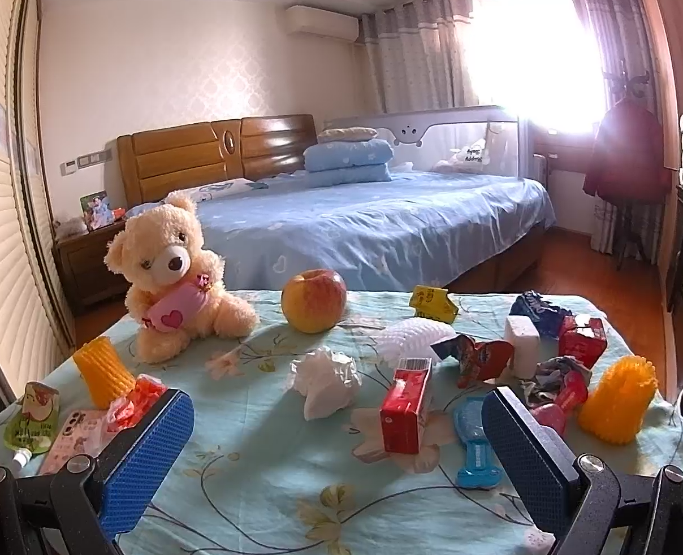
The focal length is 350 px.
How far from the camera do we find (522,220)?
4.776 ft

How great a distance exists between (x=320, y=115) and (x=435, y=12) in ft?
5.034

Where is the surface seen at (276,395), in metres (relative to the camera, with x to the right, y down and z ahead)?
(-0.070, 0.127, 0.357)

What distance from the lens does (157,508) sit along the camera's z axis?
0.681 ft

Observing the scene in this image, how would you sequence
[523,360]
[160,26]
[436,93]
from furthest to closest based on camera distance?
[436,93]
[160,26]
[523,360]

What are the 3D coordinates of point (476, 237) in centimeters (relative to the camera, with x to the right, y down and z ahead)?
(46.1, -13.8, 112.7)

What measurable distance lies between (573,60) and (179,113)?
3.054m

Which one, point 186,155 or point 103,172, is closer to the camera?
point 103,172

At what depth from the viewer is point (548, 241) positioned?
7.669 feet

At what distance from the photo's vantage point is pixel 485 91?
2.476 meters

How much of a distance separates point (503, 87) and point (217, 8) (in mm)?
2514

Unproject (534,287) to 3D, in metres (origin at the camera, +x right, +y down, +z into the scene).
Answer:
(1.020, 0.044, 1.647)

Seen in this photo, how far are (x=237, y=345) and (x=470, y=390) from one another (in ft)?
1.014

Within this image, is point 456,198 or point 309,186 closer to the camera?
point 456,198

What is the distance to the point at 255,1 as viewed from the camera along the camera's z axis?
7.780 feet

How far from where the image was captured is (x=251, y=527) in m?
0.202

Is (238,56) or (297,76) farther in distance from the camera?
(297,76)

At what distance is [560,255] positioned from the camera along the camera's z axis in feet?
6.805

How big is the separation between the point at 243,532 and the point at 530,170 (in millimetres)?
2265

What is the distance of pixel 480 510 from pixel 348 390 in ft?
0.546

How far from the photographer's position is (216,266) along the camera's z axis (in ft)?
1.489

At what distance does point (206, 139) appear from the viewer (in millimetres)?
2404

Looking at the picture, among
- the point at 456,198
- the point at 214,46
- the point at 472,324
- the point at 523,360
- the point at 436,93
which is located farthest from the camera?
the point at 436,93
